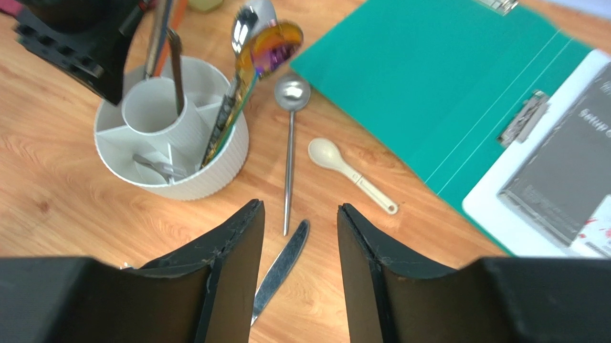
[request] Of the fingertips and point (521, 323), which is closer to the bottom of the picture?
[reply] Point (521, 323) is closer to the bottom edge than the fingertips.
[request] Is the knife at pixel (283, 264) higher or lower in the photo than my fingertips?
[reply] In the photo, the knife at pixel (283, 264) appears lower than the fingertips.
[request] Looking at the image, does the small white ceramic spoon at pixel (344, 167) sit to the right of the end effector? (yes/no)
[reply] Yes.
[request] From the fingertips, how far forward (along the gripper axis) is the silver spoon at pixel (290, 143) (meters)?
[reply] 0.200 meters or so.
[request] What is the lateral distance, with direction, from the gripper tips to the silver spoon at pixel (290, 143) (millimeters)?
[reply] It's 14 millimeters to the left.
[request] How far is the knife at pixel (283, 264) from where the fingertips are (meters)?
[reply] roughly 0.226 meters
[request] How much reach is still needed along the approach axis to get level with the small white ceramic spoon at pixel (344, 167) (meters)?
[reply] Roughly 0.163 meters ahead of the tips.
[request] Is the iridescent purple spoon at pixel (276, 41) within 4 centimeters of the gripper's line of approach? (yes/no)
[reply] Yes.
